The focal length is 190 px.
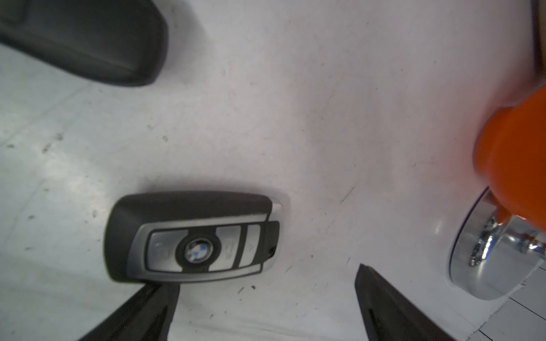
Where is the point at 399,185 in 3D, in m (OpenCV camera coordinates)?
(0.111, 0.012, 0.159)

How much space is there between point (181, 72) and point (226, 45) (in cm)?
2.2

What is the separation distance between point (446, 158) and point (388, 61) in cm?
10.9

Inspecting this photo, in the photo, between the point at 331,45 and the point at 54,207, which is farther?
the point at 331,45

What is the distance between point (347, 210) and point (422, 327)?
88mm

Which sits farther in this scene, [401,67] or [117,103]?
[401,67]

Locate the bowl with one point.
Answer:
[514,141]

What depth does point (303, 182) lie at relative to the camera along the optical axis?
0.12 meters

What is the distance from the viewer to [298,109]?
10.6 centimetres

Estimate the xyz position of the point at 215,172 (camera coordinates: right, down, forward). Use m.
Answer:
(-0.026, 0.001, 0.099)

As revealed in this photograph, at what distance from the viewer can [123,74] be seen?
0.208 ft

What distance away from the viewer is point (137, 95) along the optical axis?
78 mm

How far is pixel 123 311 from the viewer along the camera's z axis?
6.7cm

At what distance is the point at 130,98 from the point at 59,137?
3.0 centimetres

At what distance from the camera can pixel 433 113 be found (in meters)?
0.14

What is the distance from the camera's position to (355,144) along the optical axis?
0.423 feet

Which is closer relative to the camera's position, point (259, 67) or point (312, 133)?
point (259, 67)

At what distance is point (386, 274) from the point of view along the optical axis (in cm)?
18.5
